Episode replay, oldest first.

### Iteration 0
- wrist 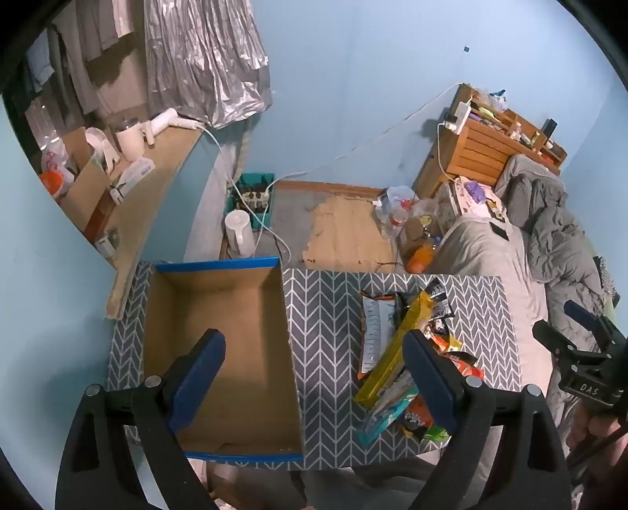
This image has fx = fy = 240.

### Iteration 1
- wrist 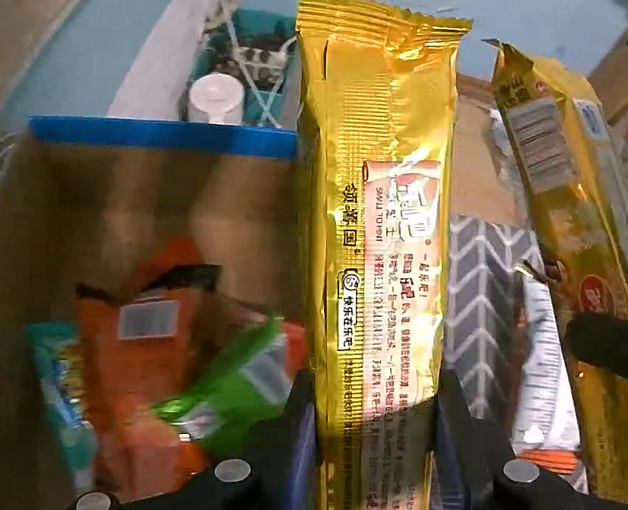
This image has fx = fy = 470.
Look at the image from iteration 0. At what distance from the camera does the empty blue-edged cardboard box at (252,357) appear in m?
About 0.389m.
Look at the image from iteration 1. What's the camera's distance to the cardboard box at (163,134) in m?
About 0.262m.
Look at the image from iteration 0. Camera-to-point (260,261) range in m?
About 0.368m.
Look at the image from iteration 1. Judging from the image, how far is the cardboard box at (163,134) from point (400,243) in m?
About 0.211m.
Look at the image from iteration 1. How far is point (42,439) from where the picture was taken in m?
About 0.265m.
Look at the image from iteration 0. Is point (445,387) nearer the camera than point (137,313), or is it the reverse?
Point (445,387).
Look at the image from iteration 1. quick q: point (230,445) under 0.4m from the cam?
Yep.
